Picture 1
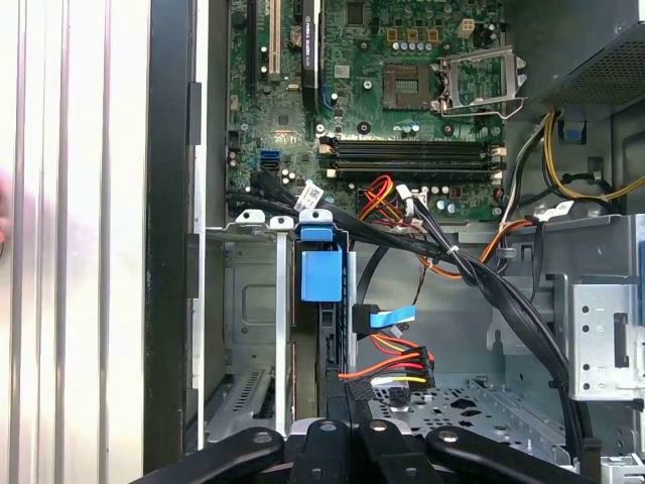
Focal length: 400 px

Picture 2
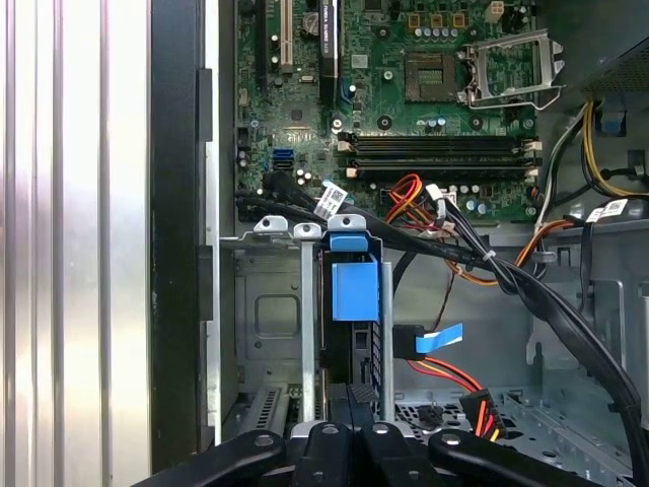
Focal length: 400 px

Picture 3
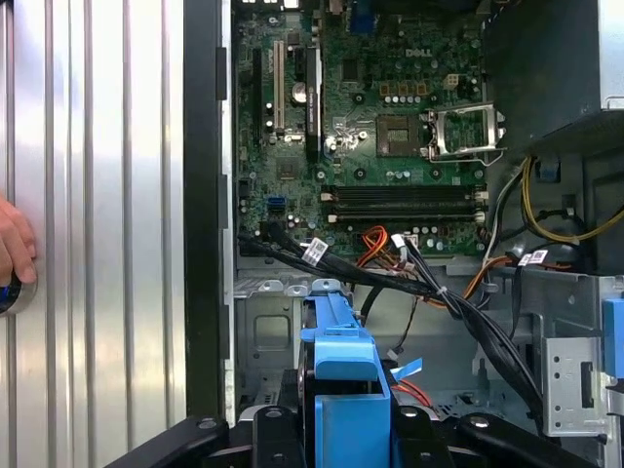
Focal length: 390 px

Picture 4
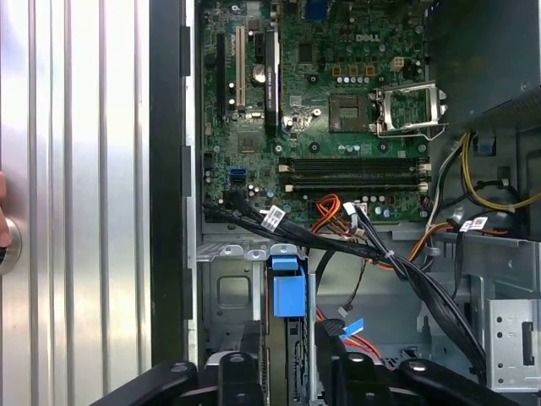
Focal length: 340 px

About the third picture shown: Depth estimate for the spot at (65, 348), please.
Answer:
39.2 cm
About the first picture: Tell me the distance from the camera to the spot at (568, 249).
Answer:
26.3 cm
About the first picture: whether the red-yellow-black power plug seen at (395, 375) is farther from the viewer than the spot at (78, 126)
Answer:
no
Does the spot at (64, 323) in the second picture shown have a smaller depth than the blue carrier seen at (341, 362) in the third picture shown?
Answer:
no
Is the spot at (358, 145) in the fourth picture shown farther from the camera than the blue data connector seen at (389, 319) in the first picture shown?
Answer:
yes
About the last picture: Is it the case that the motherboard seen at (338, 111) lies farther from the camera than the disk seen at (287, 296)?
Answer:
yes
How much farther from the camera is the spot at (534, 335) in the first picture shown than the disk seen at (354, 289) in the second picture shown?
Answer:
5.9 cm
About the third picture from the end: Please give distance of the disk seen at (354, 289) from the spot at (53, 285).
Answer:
28.9 cm
